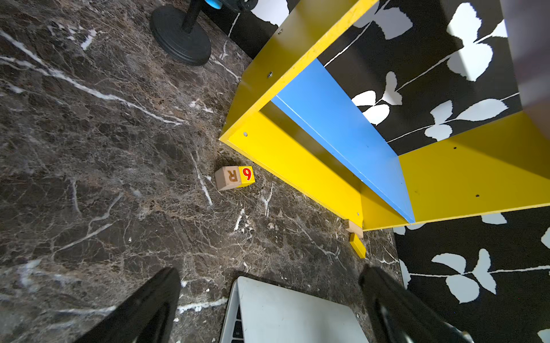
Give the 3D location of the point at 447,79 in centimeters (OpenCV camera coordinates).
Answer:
(46.5, -21.4, 50.5)

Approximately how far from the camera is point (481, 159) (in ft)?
1.460

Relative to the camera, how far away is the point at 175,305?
9.5cm

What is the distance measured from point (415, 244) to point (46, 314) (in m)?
0.989

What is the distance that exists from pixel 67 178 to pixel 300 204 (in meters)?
0.376

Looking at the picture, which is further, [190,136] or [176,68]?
[176,68]

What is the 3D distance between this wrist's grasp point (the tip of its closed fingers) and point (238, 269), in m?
0.225

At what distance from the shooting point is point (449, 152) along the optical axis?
498 mm

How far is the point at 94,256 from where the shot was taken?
198mm

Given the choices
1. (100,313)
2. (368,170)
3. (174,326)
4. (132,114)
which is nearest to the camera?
(100,313)

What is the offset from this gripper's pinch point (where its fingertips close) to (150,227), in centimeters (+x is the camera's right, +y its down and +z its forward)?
(-14.7, 2.0, 14.2)

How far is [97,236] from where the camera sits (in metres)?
0.204

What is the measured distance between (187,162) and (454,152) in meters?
0.629

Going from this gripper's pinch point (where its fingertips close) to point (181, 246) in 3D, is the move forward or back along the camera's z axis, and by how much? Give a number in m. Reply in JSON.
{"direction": "forward", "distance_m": 0.157}

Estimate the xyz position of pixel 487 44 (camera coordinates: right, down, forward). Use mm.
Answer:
(491, -257, 433)

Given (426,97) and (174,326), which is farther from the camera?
(426,97)

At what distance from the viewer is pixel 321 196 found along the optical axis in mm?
489

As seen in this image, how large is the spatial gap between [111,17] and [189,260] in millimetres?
355

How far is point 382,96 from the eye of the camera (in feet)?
1.875

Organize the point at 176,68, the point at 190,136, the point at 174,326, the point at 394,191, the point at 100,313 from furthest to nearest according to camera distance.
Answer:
the point at 394,191, the point at 176,68, the point at 190,136, the point at 174,326, the point at 100,313

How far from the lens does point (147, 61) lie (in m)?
0.306

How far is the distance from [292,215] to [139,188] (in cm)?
27.8

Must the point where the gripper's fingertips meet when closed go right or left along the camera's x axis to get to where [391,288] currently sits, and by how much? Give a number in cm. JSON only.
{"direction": "right", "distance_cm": 4.8}

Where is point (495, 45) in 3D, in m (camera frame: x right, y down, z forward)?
(0.508, -0.254, 0.433)

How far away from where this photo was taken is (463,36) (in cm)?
43.0

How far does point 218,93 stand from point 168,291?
357 millimetres

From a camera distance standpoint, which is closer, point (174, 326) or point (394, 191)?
point (174, 326)
